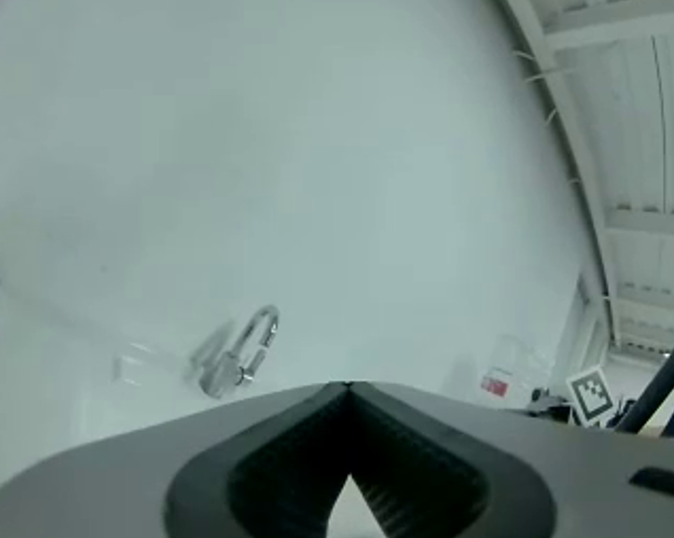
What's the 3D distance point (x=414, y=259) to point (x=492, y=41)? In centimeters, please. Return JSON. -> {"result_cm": 121.9}
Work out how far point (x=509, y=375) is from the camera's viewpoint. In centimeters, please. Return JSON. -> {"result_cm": 116.9}
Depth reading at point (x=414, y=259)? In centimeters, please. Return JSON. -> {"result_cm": 116.5}
